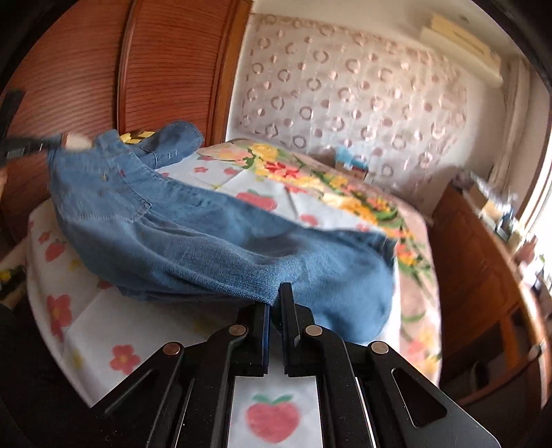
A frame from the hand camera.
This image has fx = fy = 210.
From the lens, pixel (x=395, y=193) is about 74.1 inches away.
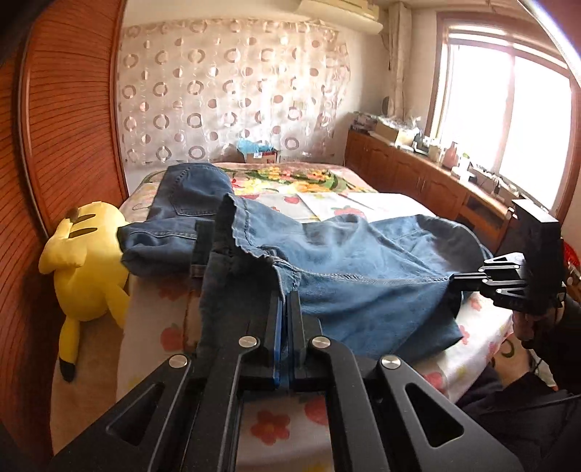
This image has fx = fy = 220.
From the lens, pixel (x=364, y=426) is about 1.5 inches away.
